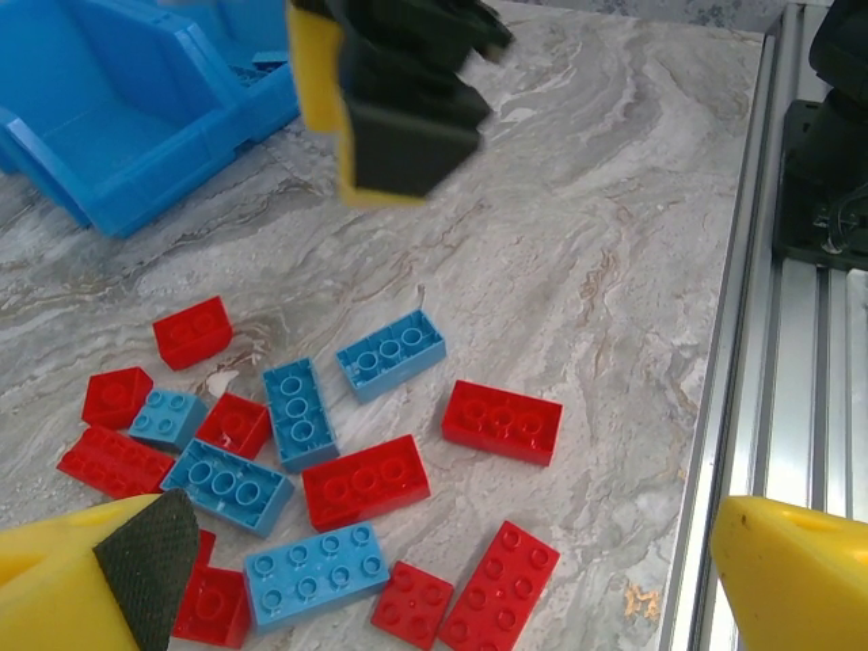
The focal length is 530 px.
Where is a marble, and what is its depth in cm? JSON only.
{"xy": [564, 261], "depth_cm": 39.8}
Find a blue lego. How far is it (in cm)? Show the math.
Position in the image: (408, 346)
Edge pixels: (348, 379), (437, 331)
Size in the image = √((437 − 348)² + (379 − 331)²) = 101 px
Physical size ≈ 6.4 cm
Depth = focal length × physical size ÷ size in the image = 530 × 6.4 ÷ 101 = 33.6 cm
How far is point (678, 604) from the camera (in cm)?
26.2
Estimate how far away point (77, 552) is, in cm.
6.9
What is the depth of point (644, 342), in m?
0.351
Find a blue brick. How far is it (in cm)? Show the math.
Position in the image: (308, 577)
Edge pixels: (249, 596), (383, 557)
Size in the image = √((383 − 249)² + (596 − 557)²) = 140 px
Physical size ≈ 6.3 cm
Depth = focal length × physical size ÷ size in the image = 530 × 6.3 ÷ 140 = 23.9 cm
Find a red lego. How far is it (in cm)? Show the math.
Position in the image: (350, 488)
Edge pixels: (308, 503), (422, 465)
Size in the image = √((422 − 308)² + (503 − 465)²) = 120 px
Physical size ≈ 6.4 cm
Depth = focal length × physical size ÷ size in the image = 530 × 6.4 ÷ 120 = 28.3 cm
